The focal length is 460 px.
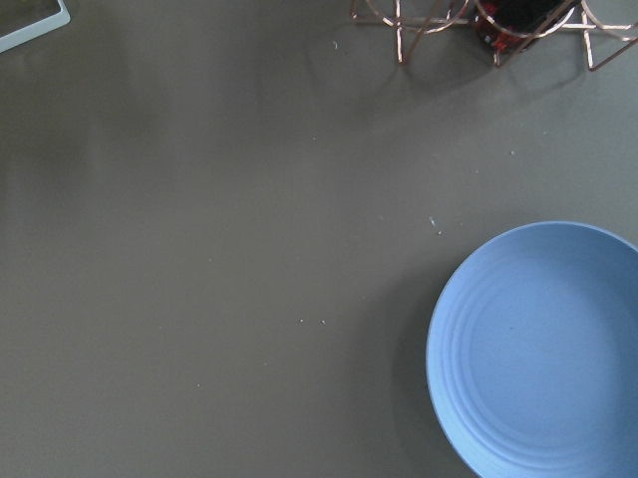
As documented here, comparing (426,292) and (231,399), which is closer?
(231,399)

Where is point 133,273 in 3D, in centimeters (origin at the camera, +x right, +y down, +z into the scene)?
(-14.8, 2.5, 36.9)

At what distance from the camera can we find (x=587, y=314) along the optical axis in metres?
0.394

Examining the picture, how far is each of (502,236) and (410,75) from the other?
0.527 ft

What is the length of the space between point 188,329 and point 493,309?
250mm

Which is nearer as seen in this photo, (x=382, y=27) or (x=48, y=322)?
(x=48, y=322)

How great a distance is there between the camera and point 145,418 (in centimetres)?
35.9

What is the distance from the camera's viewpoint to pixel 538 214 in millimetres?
405

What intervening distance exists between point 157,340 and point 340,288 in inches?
5.96

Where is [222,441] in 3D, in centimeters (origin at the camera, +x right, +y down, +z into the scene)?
(-7.5, 15.6, 36.2)

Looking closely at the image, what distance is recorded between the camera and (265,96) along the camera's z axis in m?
0.392

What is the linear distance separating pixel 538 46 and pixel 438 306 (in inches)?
10.15

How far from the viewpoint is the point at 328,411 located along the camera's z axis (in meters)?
0.372

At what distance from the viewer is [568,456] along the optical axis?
1.223 feet

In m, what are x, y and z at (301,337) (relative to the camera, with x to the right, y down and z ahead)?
(-0.015, 0.077, 0.375)

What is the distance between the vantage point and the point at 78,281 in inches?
14.35

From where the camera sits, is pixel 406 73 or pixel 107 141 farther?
pixel 406 73

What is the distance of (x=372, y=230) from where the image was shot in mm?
390

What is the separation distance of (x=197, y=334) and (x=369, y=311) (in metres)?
0.139

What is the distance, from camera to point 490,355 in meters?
0.384

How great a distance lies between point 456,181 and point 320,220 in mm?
123
